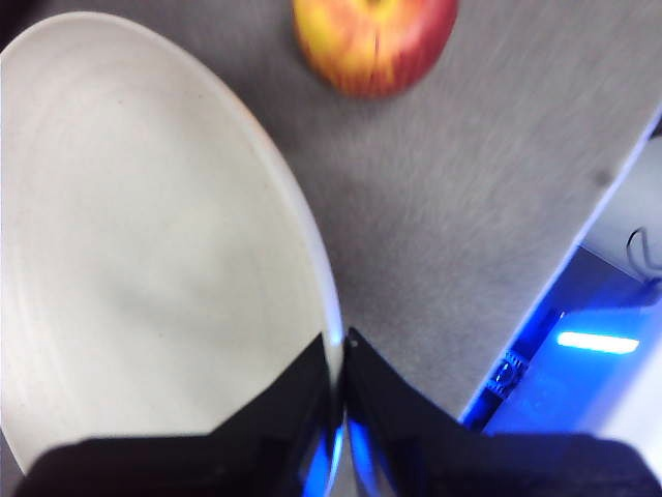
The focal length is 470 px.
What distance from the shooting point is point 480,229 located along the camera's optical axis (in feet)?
0.75

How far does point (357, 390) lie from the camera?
0.10 metres

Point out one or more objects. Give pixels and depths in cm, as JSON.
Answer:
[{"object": "yellow plate", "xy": [145, 238], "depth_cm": 17.8}]

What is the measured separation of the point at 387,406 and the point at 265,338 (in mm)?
74

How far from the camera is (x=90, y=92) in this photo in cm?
16.4

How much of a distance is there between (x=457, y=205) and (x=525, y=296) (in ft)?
0.18

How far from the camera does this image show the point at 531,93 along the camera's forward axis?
230 millimetres

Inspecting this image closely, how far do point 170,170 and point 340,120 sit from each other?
0.11 m

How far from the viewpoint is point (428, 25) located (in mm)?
186

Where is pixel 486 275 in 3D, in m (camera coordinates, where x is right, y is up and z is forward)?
(0.071, -0.013, 0.227)

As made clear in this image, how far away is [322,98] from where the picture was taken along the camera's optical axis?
0.806 feet

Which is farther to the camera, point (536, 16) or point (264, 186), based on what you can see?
point (536, 16)

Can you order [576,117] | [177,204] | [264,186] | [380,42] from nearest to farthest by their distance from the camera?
[264,186] < [177,204] < [380,42] < [576,117]

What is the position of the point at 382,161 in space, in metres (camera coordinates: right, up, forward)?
(0.022, 0.045, 0.238)

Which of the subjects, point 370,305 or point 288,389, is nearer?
point 288,389

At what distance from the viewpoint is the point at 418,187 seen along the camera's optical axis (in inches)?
9.23

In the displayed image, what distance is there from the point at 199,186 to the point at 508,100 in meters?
0.16

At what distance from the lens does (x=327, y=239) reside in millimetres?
239
